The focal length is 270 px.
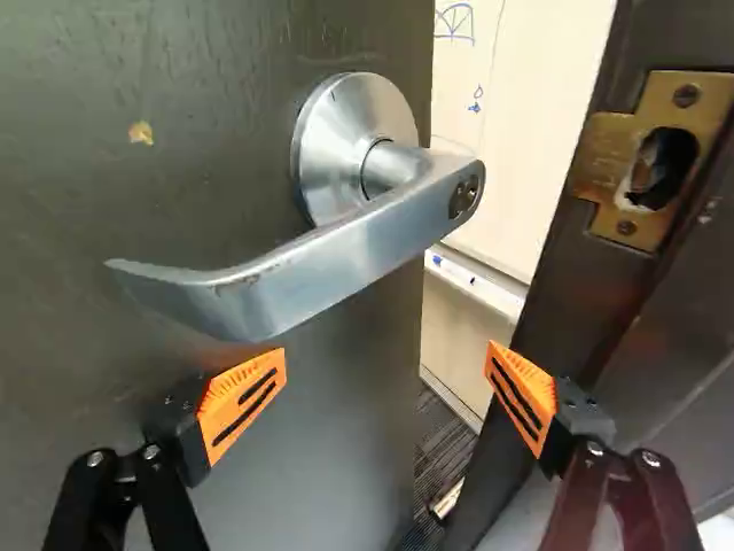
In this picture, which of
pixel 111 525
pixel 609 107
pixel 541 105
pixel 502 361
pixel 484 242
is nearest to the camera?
pixel 111 525

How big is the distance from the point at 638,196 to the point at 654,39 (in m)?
0.058

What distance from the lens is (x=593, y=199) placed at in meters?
0.131

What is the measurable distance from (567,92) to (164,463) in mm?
540

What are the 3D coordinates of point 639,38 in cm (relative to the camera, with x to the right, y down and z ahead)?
(9.9, -9.4, 9.8)

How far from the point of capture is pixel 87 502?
0.081 meters

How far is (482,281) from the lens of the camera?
0.590 meters

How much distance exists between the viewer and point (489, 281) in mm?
583

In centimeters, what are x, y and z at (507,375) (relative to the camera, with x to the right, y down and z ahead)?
(7.3, 5.0, 15.5)

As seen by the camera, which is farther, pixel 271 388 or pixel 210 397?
pixel 271 388

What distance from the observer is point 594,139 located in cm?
12.3

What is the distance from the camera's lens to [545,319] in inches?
6.94

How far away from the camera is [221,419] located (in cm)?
12.3

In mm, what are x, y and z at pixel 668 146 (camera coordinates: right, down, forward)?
(115, -56, 105)

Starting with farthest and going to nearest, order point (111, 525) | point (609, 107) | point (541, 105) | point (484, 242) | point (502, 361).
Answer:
point (484, 242)
point (541, 105)
point (502, 361)
point (609, 107)
point (111, 525)

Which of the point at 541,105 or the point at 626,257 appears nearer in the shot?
the point at 626,257

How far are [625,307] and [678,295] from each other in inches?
0.86

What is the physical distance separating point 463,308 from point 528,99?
1.879ft

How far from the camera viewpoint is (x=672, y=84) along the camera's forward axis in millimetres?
95

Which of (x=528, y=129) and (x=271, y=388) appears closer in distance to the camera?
(x=271, y=388)

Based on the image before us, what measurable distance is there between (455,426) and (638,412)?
0.971 metres

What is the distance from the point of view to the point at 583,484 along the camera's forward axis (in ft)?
0.300

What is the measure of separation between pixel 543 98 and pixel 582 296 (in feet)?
1.270
